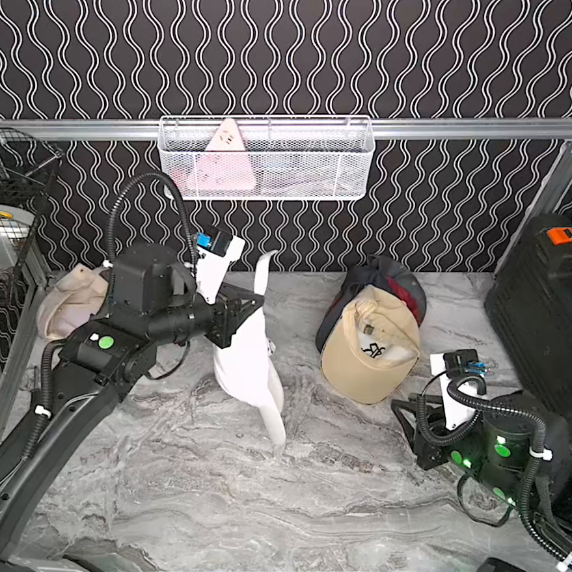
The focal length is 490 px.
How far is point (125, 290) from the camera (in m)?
0.527
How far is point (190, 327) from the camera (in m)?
0.602
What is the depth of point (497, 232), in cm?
116.8
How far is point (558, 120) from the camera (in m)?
0.944
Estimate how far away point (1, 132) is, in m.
0.931
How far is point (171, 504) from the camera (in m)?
0.875
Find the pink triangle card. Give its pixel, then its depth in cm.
(211, 172), 89.3 cm
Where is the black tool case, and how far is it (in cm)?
(554, 306), 89.1 cm
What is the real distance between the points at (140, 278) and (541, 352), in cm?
80.9
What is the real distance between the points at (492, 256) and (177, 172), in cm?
83.1
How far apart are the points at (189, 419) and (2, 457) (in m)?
0.554
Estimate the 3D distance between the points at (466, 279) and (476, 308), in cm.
9.5
